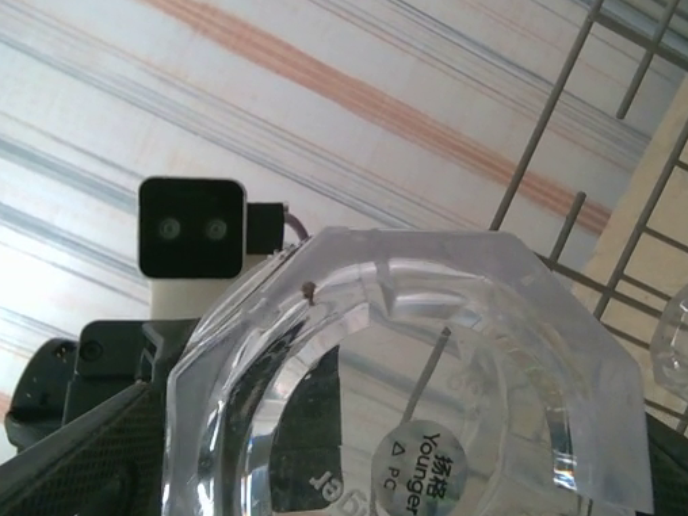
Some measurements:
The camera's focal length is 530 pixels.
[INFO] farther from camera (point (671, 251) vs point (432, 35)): point (432, 35)
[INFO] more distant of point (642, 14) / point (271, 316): point (642, 14)
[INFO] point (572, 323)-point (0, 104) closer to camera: point (572, 323)
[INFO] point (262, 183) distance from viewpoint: 25.0 inches
